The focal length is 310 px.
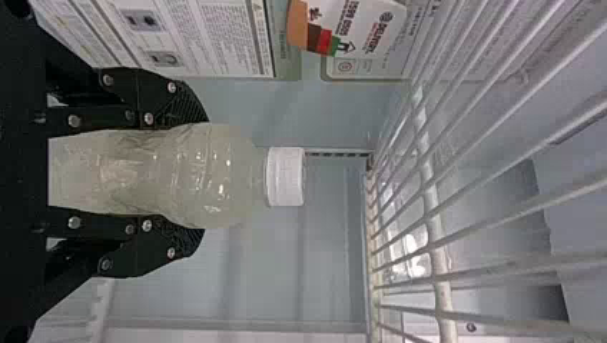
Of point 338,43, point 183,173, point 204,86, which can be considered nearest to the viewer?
point 183,173

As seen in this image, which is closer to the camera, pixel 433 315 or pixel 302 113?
pixel 433 315

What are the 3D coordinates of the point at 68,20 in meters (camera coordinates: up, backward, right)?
(0.095, -0.196, -0.153)

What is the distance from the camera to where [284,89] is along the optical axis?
0.257 m

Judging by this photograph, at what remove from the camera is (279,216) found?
371mm

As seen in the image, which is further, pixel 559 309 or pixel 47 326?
pixel 559 309

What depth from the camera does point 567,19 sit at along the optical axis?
189 mm

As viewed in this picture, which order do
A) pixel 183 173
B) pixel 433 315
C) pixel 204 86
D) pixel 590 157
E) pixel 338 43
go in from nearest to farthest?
pixel 183 173 → pixel 433 315 → pixel 338 43 → pixel 204 86 → pixel 590 157

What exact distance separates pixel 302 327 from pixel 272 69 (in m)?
0.258

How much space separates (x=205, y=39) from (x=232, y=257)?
23.9 centimetres

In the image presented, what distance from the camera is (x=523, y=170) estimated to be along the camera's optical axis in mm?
373

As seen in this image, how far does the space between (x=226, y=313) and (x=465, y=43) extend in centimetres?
32.7

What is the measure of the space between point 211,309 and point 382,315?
18.1 centimetres

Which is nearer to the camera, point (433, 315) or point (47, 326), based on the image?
point (433, 315)

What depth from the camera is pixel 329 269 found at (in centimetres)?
35.0

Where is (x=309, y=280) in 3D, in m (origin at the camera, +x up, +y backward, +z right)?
(-0.124, -0.346, 0.002)

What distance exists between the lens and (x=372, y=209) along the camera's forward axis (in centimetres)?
33.5

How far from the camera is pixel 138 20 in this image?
0.195 m

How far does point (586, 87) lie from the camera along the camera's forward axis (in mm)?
248

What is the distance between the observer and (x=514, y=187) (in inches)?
14.34

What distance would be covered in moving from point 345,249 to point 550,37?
0.264 meters

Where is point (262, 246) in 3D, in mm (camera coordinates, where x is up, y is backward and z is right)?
(-88, -359, -53)

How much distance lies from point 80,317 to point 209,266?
0.124 meters
